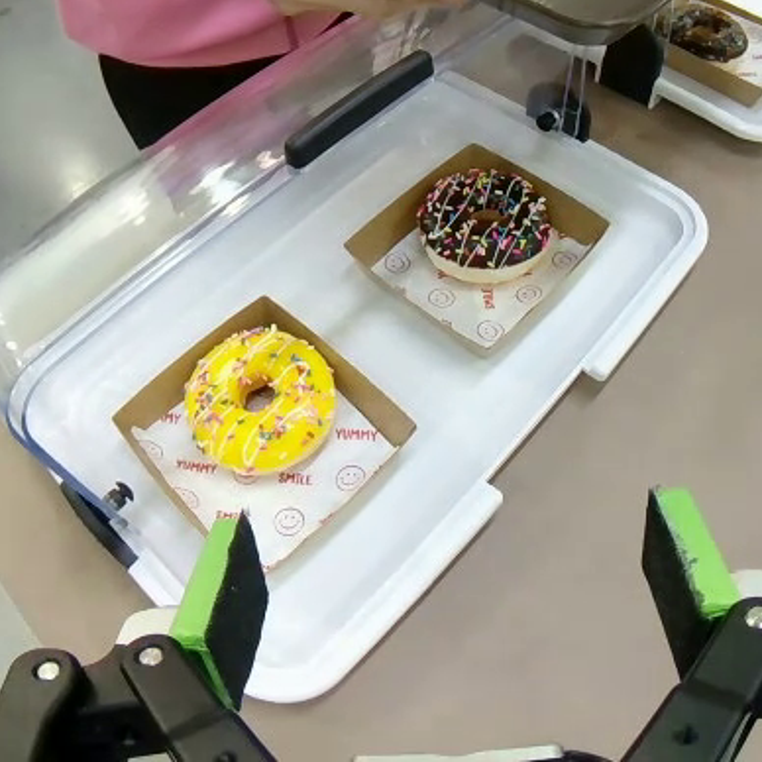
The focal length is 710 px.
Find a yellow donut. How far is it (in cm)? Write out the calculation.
Location: (268, 438)
Opposite edges: (192, 424), (333, 377)
Size in the image = √((333 − 192)² + (424 − 377)²) = 149 px
Real size ≈ 9.2 cm
Distance = focal length × real size / size in the image = 710 × 9.2 / 149 = 43.8 cm
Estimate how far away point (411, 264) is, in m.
0.509
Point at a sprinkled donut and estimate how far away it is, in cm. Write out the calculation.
Location: (482, 217)
Opposite edges: (423, 240), (547, 212)
Size in the image = √((547 − 423)² + (240 − 212)²) = 127 px
Real size ≈ 9.0 cm
Distance = focal length × real size / size in the image = 710 × 9.0 / 127 = 50.3 cm
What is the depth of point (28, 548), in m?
0.396
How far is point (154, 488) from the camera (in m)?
0.410
